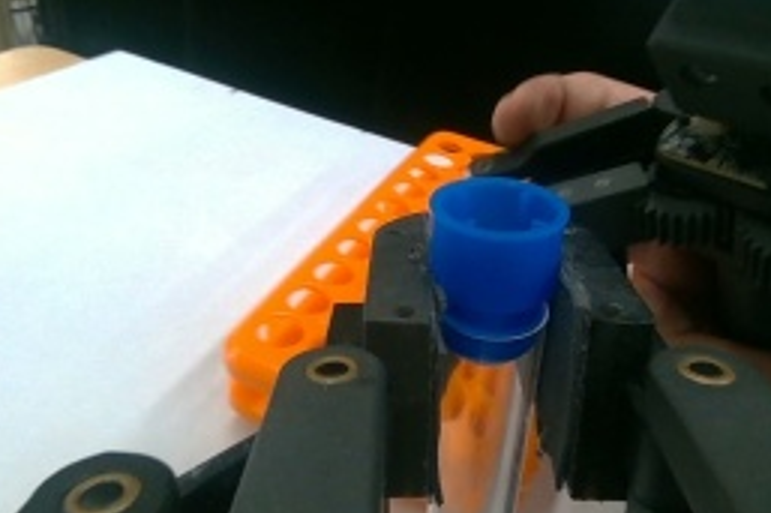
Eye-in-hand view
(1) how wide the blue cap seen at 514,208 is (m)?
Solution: The blue cap seen at 514,208: about 0.017 meters.
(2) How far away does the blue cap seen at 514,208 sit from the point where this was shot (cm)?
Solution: Estimated at 9.6 centimeters.
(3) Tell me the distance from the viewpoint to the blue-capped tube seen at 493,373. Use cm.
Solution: It's 9.1 centimeters away.
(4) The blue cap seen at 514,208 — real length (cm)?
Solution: My estimate is 2.7 centimeters.
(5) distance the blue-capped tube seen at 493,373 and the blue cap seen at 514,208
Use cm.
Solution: They're about 2.4 centimeters apart.
